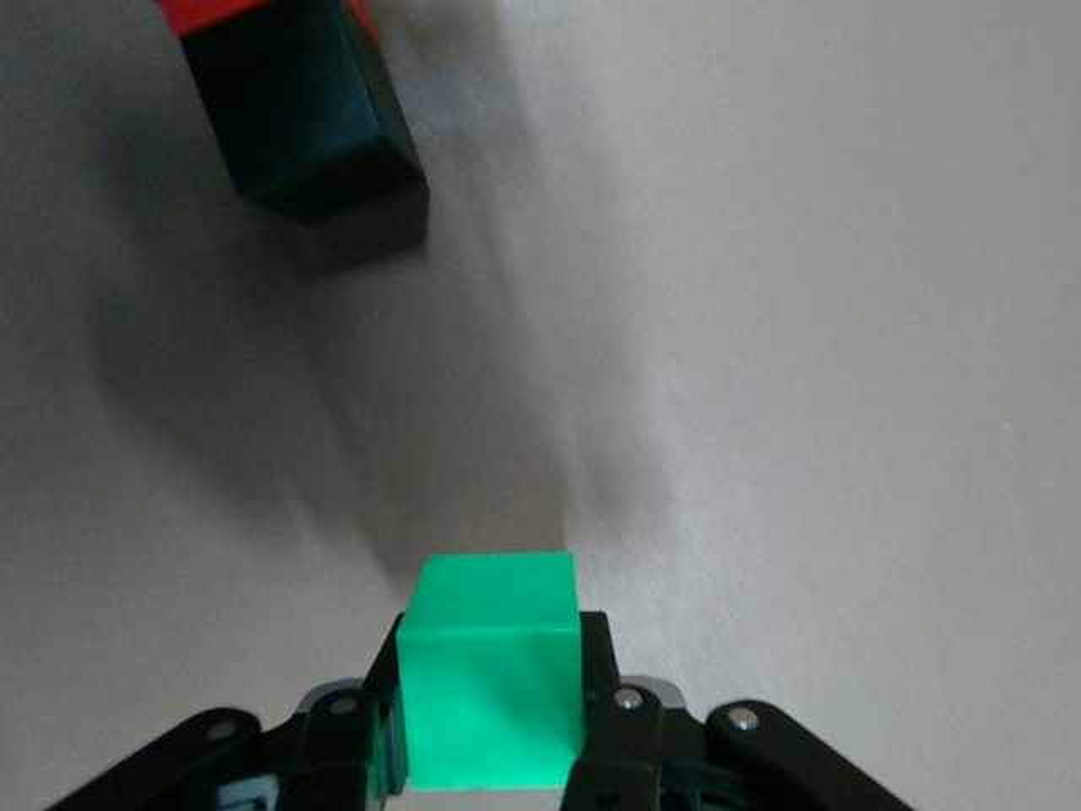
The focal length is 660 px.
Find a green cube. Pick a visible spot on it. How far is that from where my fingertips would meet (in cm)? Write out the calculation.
Where the fingertips would meet: pixel (501, 646), depth ≈ 16.4 cm
Green cube: pixel (490, 632), depth ≈ 11.9 cm
Forward = object depth − fingertip depth = 11.9 − 16.4 = -4.5 cm
Right of the fingertips ≈ 0.1 cm
Down from the fingertips ≈ -1.9 cm
Straight-line distance = √(forward² + right² + down²) = √((-4.5)² + 0.1² + (-1.9)²) = 4.9 cm
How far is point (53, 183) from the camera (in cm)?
16.8
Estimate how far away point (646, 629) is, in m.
0.187
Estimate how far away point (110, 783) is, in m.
0.096
